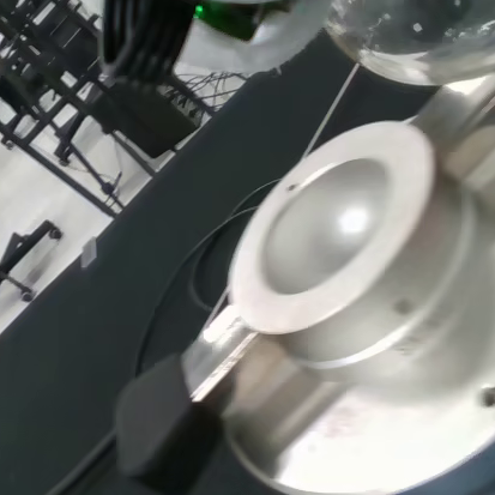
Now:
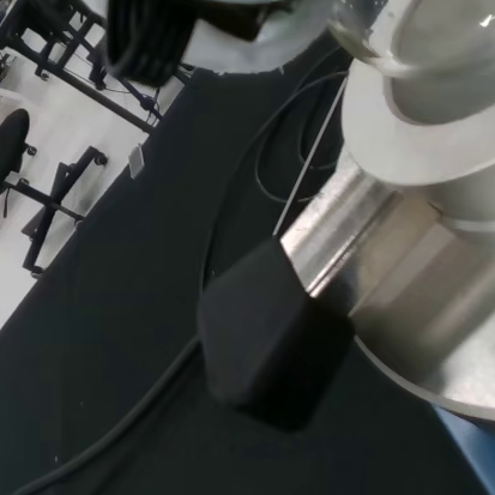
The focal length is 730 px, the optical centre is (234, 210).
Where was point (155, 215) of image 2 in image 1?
[98, 306]
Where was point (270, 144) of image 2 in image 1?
[205, 256]
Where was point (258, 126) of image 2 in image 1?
[198, 238]
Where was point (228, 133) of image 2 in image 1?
[172, 241]
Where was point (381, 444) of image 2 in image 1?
out of view
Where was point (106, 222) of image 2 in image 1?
[53, 306]
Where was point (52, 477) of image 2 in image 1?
out of view
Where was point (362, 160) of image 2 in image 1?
[238, 309]
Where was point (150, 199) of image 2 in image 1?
[96, 290]
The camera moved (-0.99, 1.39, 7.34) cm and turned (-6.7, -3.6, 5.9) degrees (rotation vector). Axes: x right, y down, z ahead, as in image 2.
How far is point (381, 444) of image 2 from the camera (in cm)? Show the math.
In image 1: out of view, so can't triangulate
Depth by eye ≈ 27.3 cm
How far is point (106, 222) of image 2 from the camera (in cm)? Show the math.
In image 1: (53, 306)
Lens distortion: small
Without the rotation = (53, 306) rotated by (6.7, 3.6, -5.9) degrees = (109, 235)
Parallax in y = 235 - 222 = 13 px
Pixels from centre = 235 - 210 = 25 px
Depth = (focal length * move down - pixels from centre * move ahead) / parallax = (730 * 1.39 - 25 * 7.34) / 13 = (1014.7 - 183.5) / 13 = 831.2 / 13 = 63.9 cm
